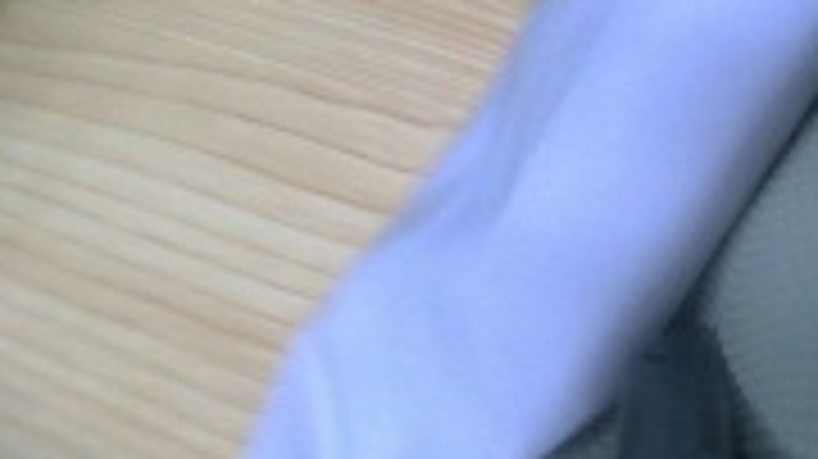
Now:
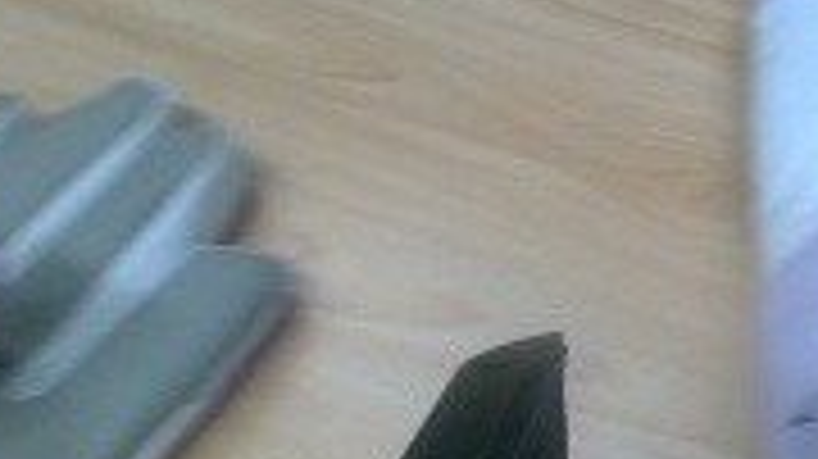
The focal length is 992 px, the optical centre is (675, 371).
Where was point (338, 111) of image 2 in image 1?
out of view
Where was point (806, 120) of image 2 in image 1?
out of view
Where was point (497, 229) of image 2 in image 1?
out of view
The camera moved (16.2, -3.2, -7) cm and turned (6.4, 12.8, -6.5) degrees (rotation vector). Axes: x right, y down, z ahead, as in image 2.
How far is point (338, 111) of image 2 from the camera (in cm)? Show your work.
Same point in image 1: out of view, so can't triangulate
Estimated depth ≈ 28.2 cm
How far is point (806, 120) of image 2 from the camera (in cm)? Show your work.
Same point in image 1: out of view, so can't triangulate
Estimated depth ≈ 23.2 cm
